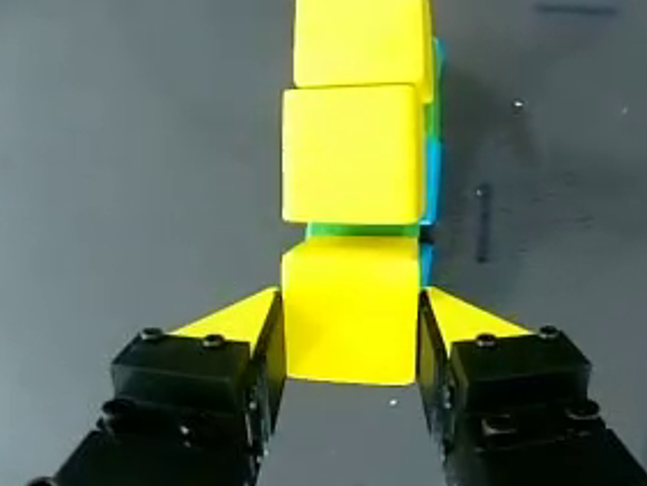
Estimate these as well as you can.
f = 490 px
Please report the distance between the lens and the point at (271, 367). (Unit: cm) Round it. Say it as you would aloud.
=> Ten centimetres.
Distance of the point at (620, 303) from the lens? (Unit: cm) Round it. Say it as you would aloud.
=> Seventeen centimetres.
Need the closer of the point at (441, 79) and the point at (515, 342) to the camera.
=> The point at (515, 342).
Checking: how far is the point at (482, 184) from my camera right now? (Unit: cm) Round it. Say it as you would aloud.
=> Eighteen centimetres.
how far away is the point at (457, 63) from the camera in this shot
(Unit: cm) Round it. Say it as you would aloud.
=> Eighteen centimetres.
